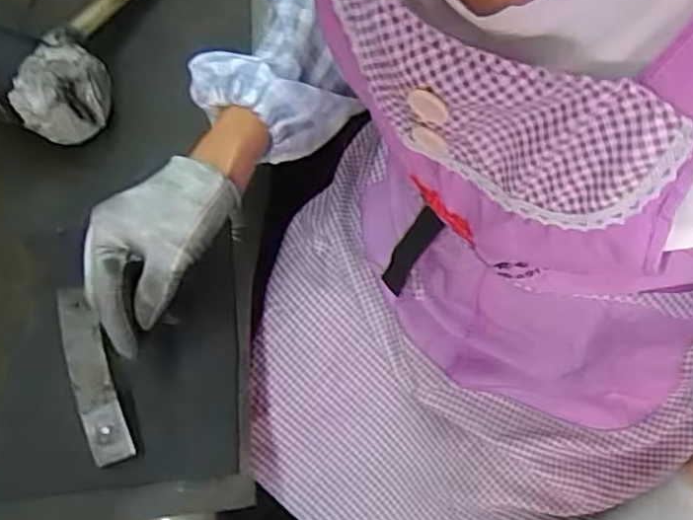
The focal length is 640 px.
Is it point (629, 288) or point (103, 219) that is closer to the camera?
point (629, 288)

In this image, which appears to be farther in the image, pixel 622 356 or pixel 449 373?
pixel 449 373

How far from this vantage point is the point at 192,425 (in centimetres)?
48.5

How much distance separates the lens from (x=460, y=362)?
19.77 inches

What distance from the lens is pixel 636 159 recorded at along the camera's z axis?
0.24 m

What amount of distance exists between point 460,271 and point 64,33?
41.3 cm

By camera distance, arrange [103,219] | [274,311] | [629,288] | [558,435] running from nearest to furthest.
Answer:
[629,288] → [103,219] → [558,435] → [274,311]

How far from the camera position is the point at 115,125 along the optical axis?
2.040 ft

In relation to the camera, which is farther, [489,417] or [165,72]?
[165,72]

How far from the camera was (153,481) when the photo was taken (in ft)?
1.54

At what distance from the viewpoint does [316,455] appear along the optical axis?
567 millimetres

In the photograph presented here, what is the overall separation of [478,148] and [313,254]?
0.31 m

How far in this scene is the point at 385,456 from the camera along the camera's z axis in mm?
555

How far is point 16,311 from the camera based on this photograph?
0.55 m

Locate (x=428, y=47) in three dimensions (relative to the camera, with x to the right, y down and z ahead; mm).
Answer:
(35, -85, 263)

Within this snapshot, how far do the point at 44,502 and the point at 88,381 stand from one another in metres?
0.09

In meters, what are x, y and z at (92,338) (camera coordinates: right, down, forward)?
(-0.175, 0.059, 0.497)

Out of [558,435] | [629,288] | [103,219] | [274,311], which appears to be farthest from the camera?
[274,311]

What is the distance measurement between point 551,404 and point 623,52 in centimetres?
32.2

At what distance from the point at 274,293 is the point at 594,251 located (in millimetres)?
356

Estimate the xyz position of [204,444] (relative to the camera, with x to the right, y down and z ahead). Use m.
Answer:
(-0.098, 0.135, 0.481)

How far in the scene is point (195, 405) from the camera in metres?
0.49

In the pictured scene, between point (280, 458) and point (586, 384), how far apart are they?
27.2 cm
